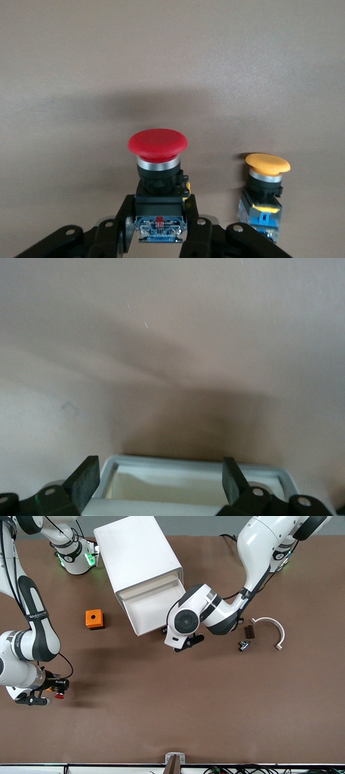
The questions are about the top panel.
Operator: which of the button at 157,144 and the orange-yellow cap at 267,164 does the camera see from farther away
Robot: The orange-yellow cap
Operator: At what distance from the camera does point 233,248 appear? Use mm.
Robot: Approximately 102 mm
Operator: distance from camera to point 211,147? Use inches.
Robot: Approximately 8.3 in
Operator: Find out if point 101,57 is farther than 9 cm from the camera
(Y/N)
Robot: Y
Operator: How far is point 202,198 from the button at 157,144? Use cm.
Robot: Approximately 11.6 cm
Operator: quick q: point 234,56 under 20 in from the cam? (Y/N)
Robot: Y
